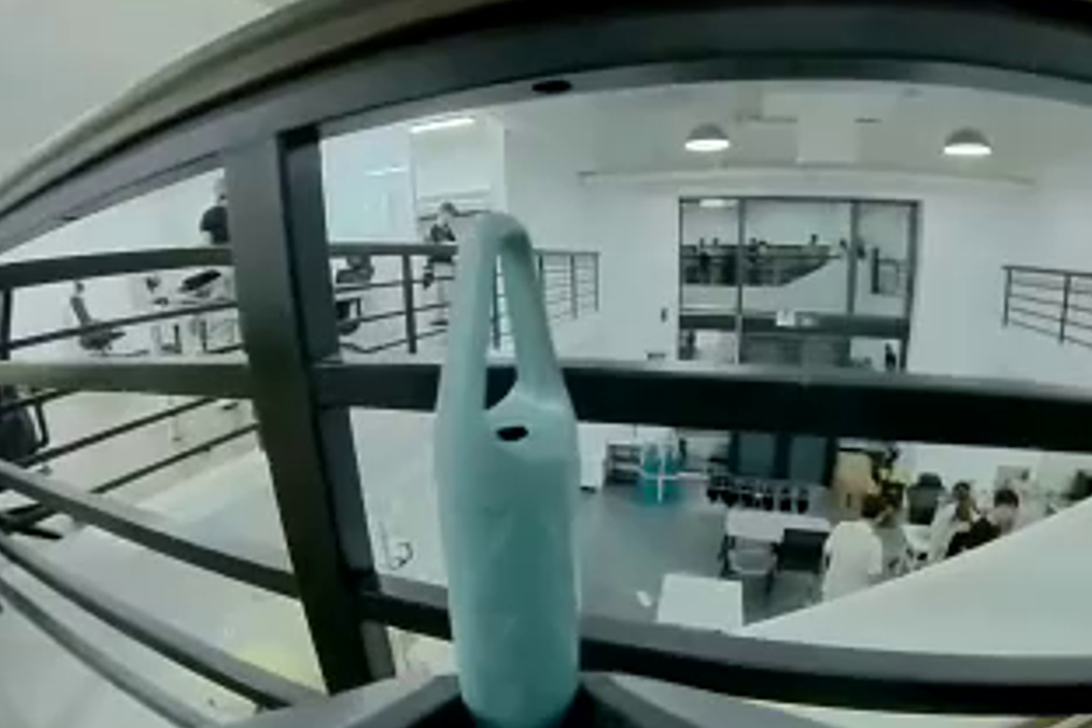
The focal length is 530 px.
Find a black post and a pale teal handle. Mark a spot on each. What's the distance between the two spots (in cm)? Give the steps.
Black post: at (274, 187), depth ~ 30.2 cm
Pale teal handle: at (509, 470), depth ~ 8.4 cm
Gap in the image plane ~ 22.0 cm
Depth gap = 30.2 - 8.4 = 21.8 cm
Distance = sqrt(gap in the image plane**2 + depth gap**2) = sqrt(22.0**2 + 21.8**2) = 31.0 cm
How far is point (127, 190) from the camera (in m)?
0.37
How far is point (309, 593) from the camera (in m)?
0.41
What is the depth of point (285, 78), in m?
0.27
